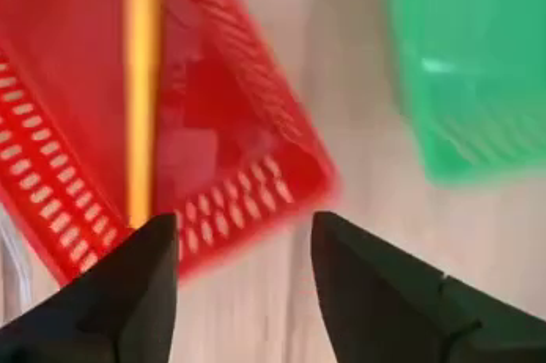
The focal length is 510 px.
**Question:** To reach the red basket at (11,38), how far do I go left or right, up or down, forward or back, in centimetres? Roughly is fine.
**Answer:** 10 left / 2 up / 14 forward

